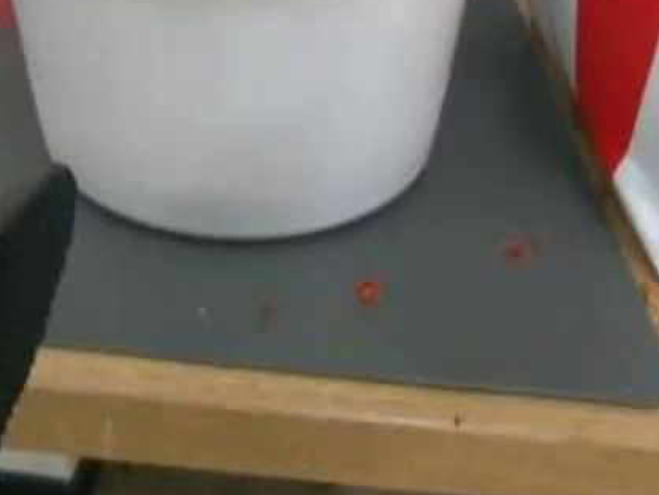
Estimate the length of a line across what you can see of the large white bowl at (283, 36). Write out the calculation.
Real size ≈ 17.5 cm
Edge pixels: (16, 14), (453, 50)
Apparent size = √((453 - 16)² + (50 - 14)²) = 438 px
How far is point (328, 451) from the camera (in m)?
0.248
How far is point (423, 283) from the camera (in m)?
0.299
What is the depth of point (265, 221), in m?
0.304
